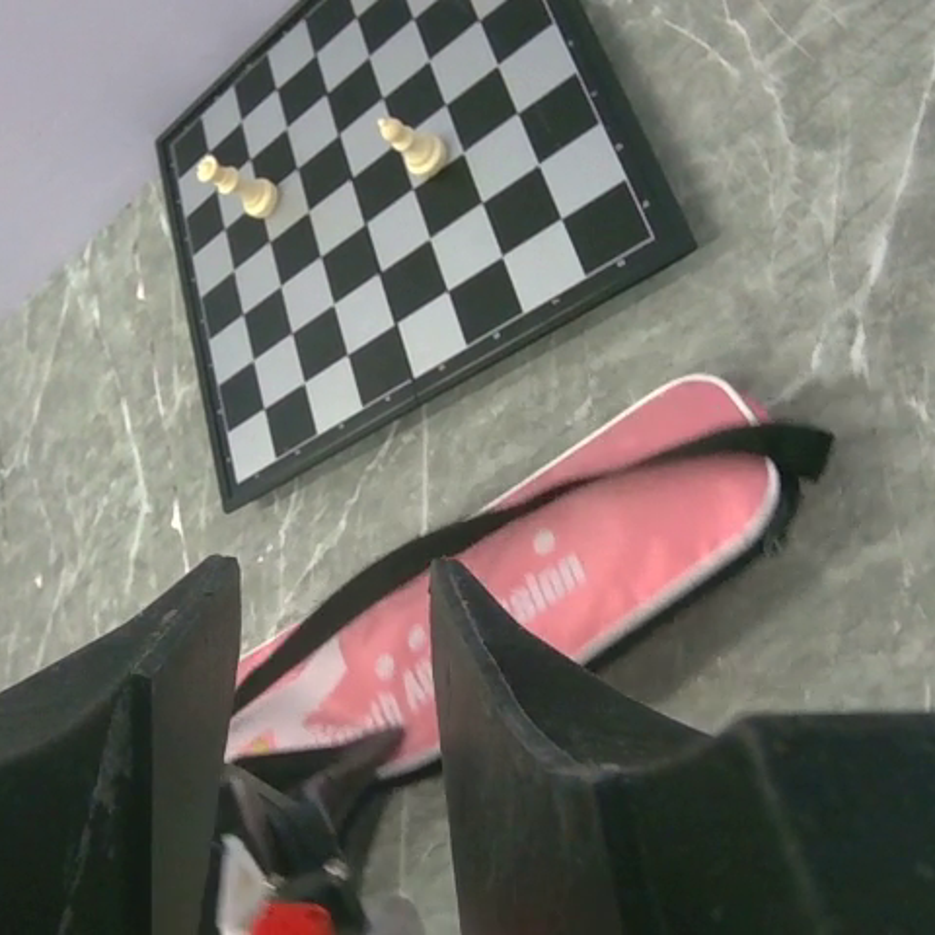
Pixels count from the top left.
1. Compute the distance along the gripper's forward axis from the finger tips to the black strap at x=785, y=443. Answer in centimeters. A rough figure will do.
about 15 centimeters
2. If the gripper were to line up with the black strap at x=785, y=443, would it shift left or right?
right
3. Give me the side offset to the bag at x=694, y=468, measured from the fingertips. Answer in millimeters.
147 millimeters right
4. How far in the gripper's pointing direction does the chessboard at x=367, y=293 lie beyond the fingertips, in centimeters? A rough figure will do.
about 31 centimeters
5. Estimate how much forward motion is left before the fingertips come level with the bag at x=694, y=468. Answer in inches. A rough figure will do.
about 6 inches
